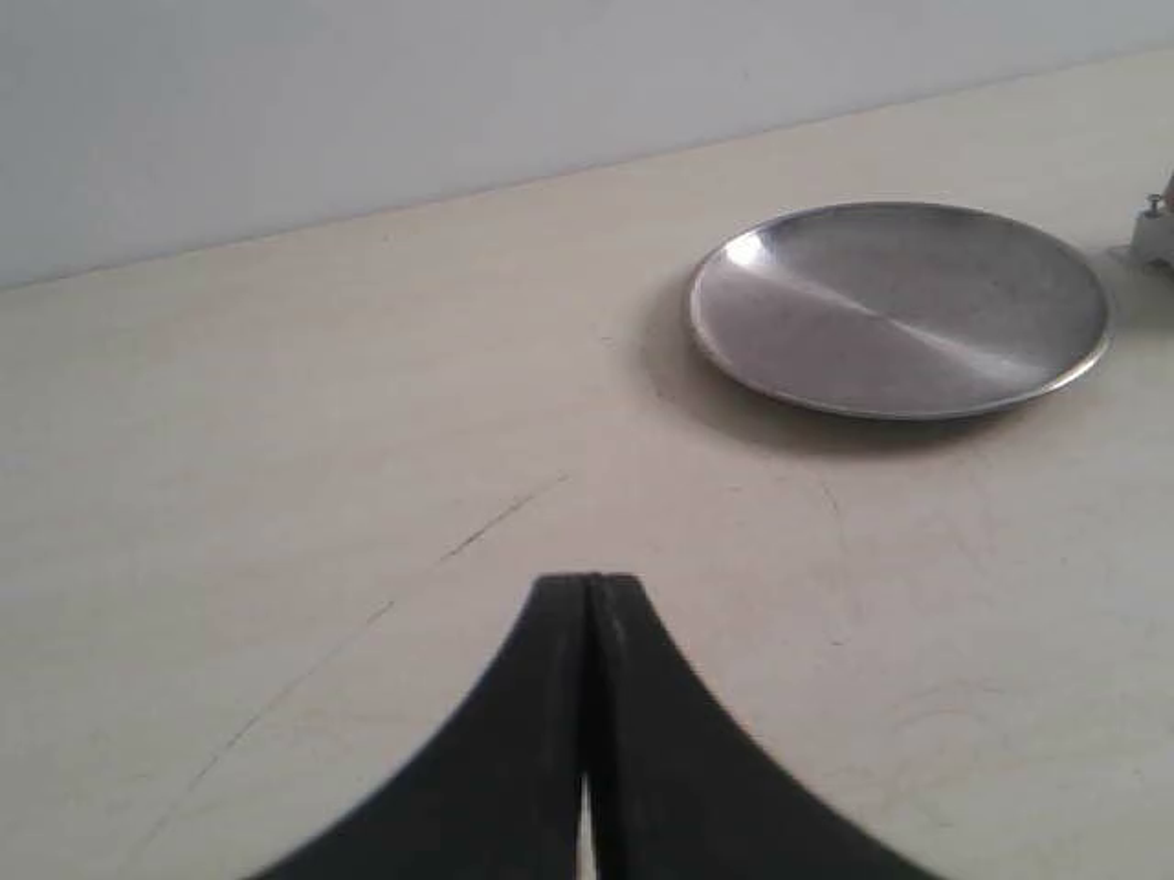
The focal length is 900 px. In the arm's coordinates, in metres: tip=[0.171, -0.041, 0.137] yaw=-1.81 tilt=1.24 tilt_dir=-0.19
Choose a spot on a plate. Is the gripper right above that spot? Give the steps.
Plate: pixel (899, 292)
Going straight down, the gripper lands: below the picture
Offset right in the picture ~ 0.141 m
Offset up in the picture ~ 0.331 m
Picture right, in the arm's axes = (cos(yaw), sin(yaw)) = (cos(-1.81), sin(-1.81)) = (-0.237, -0.972)
Picture up, in the arm's axes = (-sin(yaw), cos(yaw)) = (0.972, -0.237)
Move = offset right * picture right + offset up * picture up = 0.141 * (-0.237, -0.972) + 0.331 * (0.972, -0.237) = (0.288, -0.215) m
New position = tip + move = (0.171, -0.041) + (0.288, -0.215) = (0.459, -0.256) m
Length of the move = sqrt(0.288**2 + (-0.215)**2) = 0.359 m
Lined up (within 0.02 m)? 0.359 >= 0.02, so no
